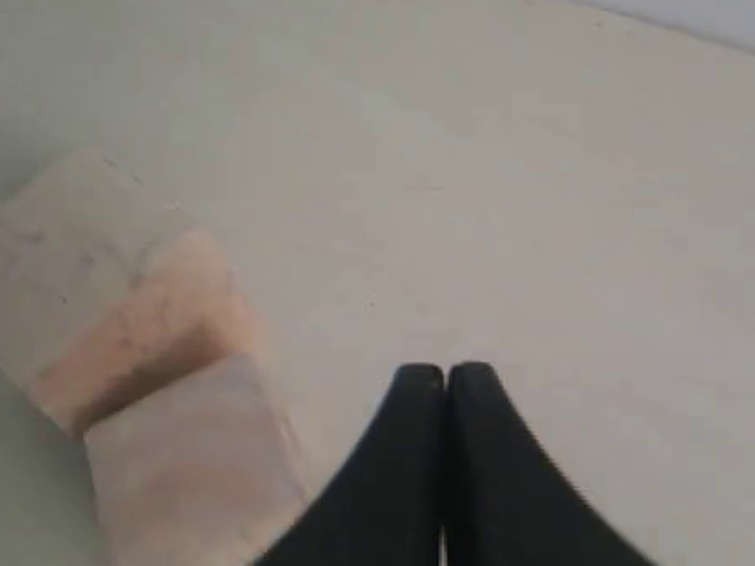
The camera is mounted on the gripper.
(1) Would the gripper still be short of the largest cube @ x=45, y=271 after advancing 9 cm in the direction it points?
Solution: Yes.
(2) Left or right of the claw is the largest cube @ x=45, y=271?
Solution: left
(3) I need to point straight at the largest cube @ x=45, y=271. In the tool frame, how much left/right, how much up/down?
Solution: Left: 14.0 cm / down: 6.0 cm.
